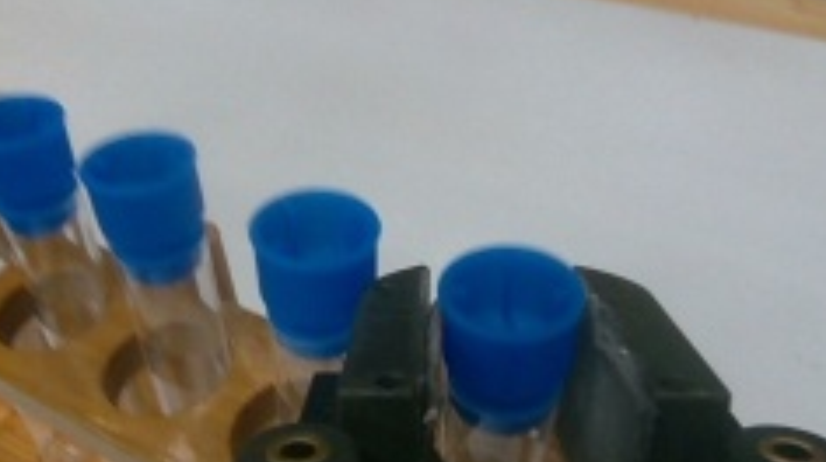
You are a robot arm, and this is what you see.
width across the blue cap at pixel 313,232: 0.013 metres
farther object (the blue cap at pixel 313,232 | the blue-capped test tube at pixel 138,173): the blue-capped test tube
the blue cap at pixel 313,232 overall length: 0.019 metres
